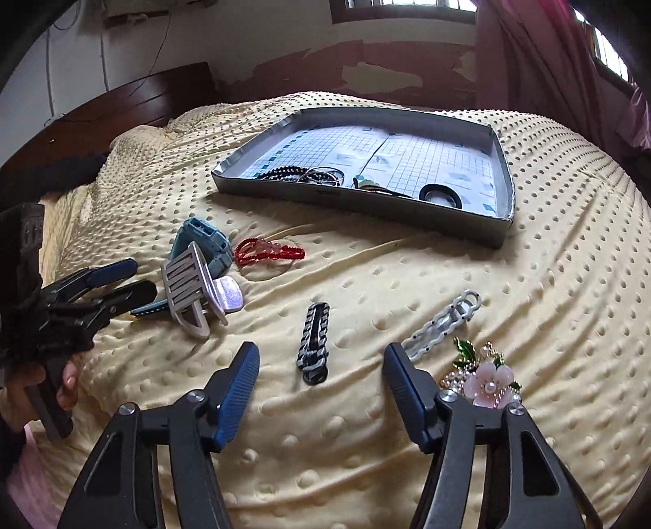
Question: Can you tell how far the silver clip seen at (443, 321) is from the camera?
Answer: 12.4 cm.

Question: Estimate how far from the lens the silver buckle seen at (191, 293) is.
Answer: 13.6 cm.

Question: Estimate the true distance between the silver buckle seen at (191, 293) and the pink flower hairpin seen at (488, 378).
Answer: 16.7 cm.

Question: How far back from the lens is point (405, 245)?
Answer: 18.3 cm.

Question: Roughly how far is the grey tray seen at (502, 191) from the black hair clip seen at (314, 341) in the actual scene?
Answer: 24.1 cm.

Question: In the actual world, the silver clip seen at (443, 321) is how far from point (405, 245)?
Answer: 7.7 cm.

